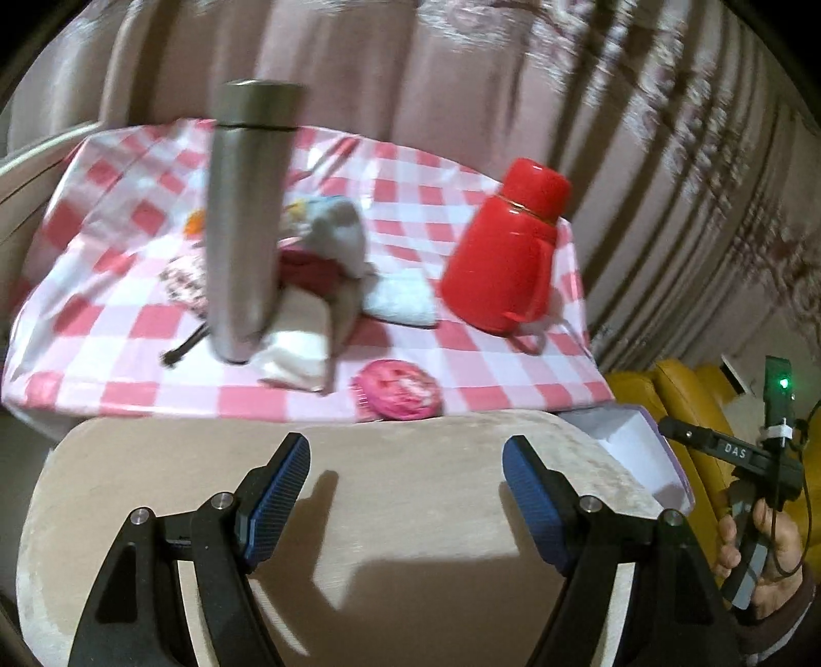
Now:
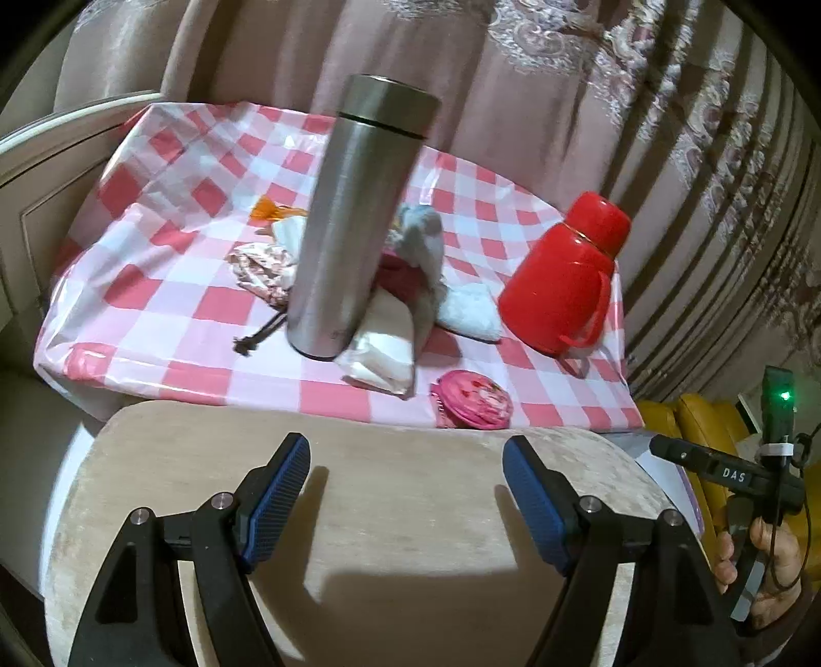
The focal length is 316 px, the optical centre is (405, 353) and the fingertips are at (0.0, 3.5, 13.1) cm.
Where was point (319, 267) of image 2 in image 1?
[223, 273]
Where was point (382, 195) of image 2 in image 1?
[264, 194]
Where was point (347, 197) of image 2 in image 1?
[233, 202]
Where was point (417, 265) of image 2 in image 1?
[332, 257]
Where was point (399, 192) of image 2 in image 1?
[281, 188]
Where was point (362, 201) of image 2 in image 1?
[241, 204]
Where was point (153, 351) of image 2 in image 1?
[94, 373]
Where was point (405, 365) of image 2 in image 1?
[318, 361]
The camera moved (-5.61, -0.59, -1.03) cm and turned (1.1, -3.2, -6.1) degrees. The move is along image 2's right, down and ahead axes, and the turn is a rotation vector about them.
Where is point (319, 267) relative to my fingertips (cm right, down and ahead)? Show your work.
In image 1: (223, 273)
Lens distortion: too large to triangulate
Estimated depth ≈ 21.3 cm
Right of the camera ≈ -6.1 cm
Down from the camera ≈ -6.1 cm
Offset = (right, down, depth) - fingertips = (-6.1, -6.1, 21.3) - (0.0, 3.5, 13.1) = (-6.1, -9.6, 8.2) cm
Would closing now pinch that exact spot? no
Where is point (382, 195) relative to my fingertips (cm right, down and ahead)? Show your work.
In image 1: (264, 194)
Lens distortion: too large to triangulate
Estimated depth ≈ 18.1 cm
Right of the camera ≈ -1.4 cm
Down from the camera ≈ -10.0 cm
Offset = (right, down, depth) - fingertips = (-1.4, -10.0, 18.1) - (0.0, 3.5, 13.1) = (-1.4, -13.5, 5.0) cm
Would closing now pinch that exact spot? no
